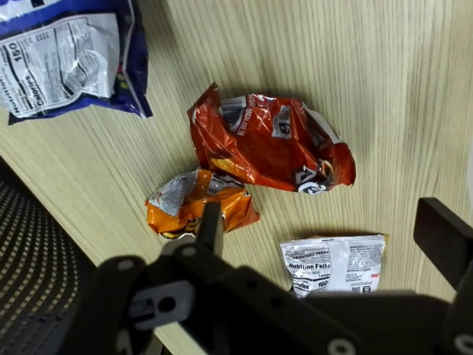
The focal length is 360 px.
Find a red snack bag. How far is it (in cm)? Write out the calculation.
Position in the image: (266, 142)
Edge pixels: (190, 125), (351, 156)
Apparent size = √((351 − 190)² + (156 − 125)²) = 164 px
Physical size ≈ 12.3 cm
Distance from the camera = focal length × physical size / apparent size = 360 × 12.3 / 164 = 27.0 cm
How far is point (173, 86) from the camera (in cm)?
29.8
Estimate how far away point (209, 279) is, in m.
0.10
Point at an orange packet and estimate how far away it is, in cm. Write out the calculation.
Position in the image: (196, 188)
Edge pixels: (147, 209), (249, 195)
Apparent size = √((249 − 147)² + (209 − 195)²) = 103 px
Physical size ≈ 9.3 cm
Distance from the camera = focal length × physical size / apparent size = 360 × 9.3 / 103 = 32.5 cm
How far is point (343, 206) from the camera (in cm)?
37.6
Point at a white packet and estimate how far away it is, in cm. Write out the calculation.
Position in the image: (332, 264)
Edge pixels: (287, 269), (380, 262)
Apparent size = √((380 − 287)² + (269 − 262)²) = 93 px
Physical size ≈ 10.5 cm
Distance from the camera = focal length × physical size / apparent size = 360 × 10.5 / 93 = 40.6 cm
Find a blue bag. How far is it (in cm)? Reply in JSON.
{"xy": [58, 50], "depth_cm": 22.5}
